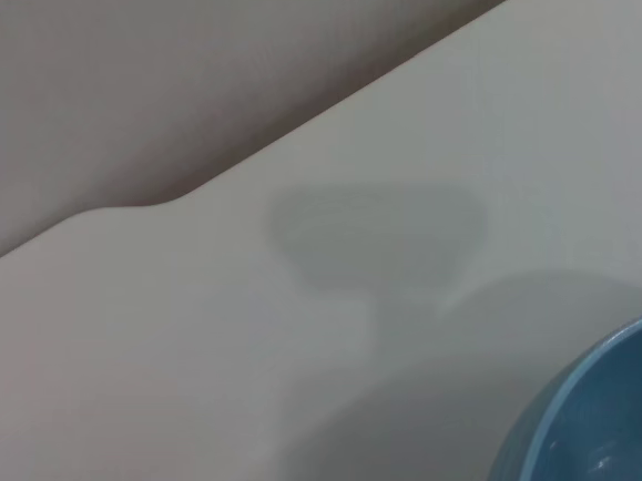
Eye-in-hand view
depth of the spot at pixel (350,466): 29.4 centimetres
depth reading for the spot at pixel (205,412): 31.2 centimetres
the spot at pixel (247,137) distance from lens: 40.3 centimetres
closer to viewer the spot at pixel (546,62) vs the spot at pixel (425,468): The spot at pixel (425,468)
